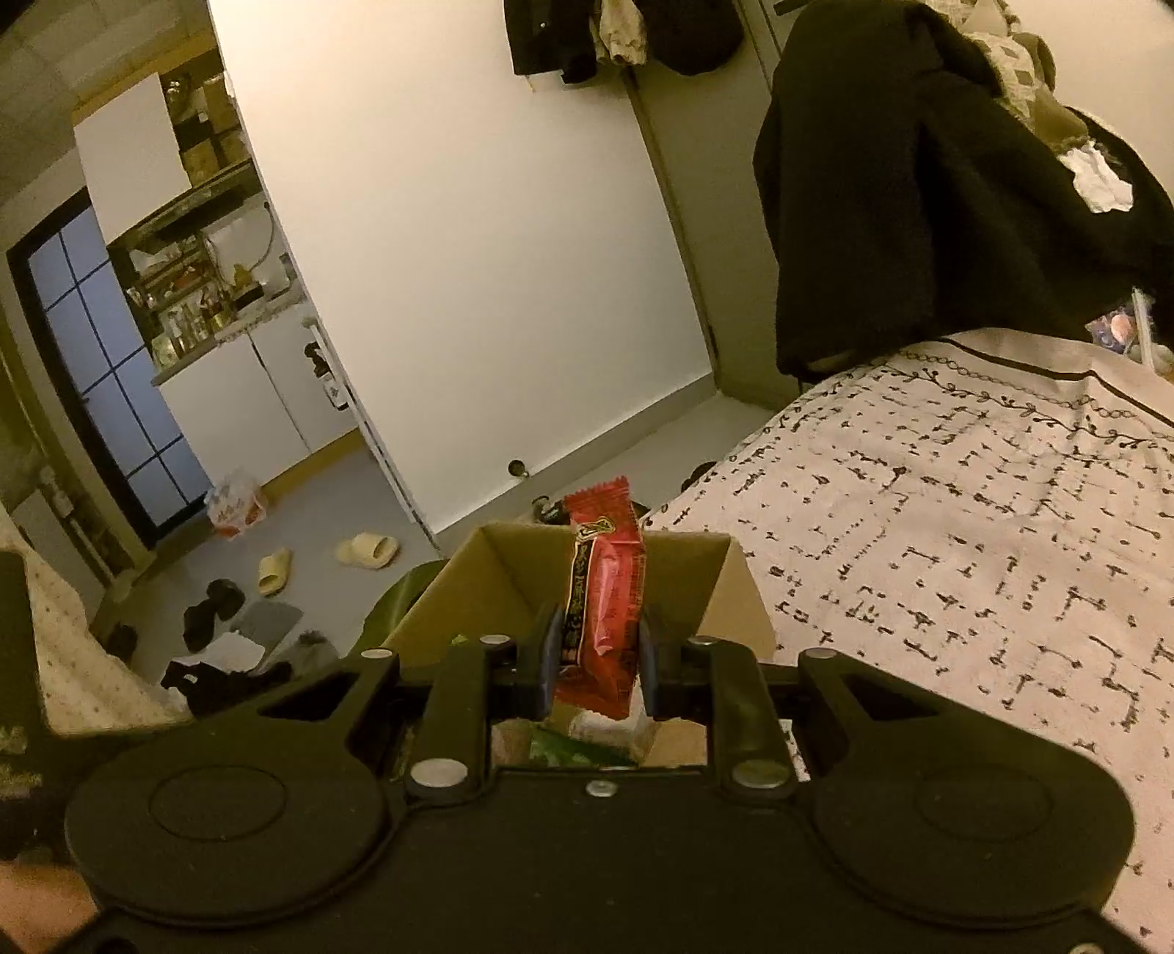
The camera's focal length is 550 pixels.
Q: distance camera the patterned bedspread at (x=960, y=514)
(a) 617 mm
(b) 288 mm
A: (b)
Q: In the real world, how wide is the red snack pack?
A: 18 mm.
Q: Identify whichever of the red snack pack and the cardboard box at (x=511, y=568) lies farther from the camera.
(a) the cardboard box
(b) the red snack pack
A: (a)
